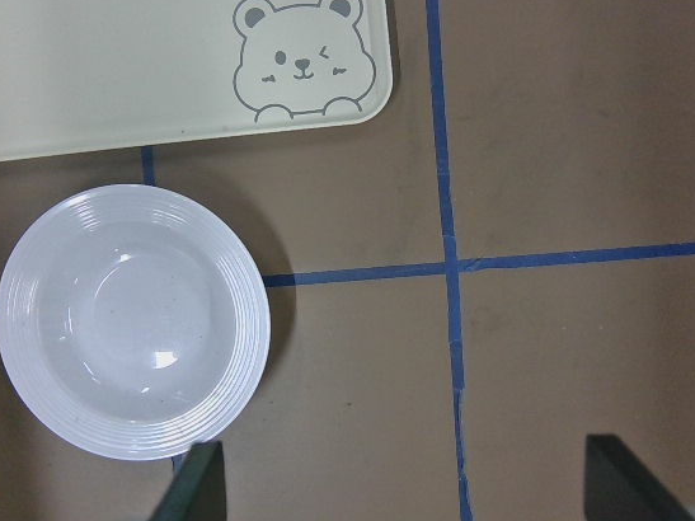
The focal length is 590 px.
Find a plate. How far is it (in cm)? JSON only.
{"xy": [132, 320], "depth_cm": 49.9}
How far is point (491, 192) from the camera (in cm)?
48.1
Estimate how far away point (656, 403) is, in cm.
48.6
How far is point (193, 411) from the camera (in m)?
0.480
